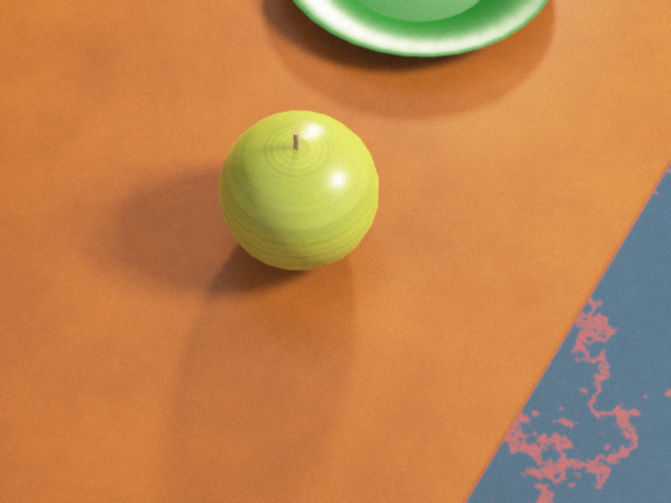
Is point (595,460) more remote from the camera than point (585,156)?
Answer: yes
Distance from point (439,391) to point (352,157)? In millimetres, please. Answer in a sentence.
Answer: Measured point to point, point (352,157) and point (439,391) are 106 mm apart.
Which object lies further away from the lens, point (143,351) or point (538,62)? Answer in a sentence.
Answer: Comparing how far point (143,351) and point (538,62) are from the camera, the farther is point (538,62).
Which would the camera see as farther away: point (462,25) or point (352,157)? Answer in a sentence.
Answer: Out of point (462,25) and point (352,157), the one further from the camera is point (462,25).
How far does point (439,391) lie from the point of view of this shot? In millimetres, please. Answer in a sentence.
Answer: The z-distance from the camera to point (439,391) is 436 mm.
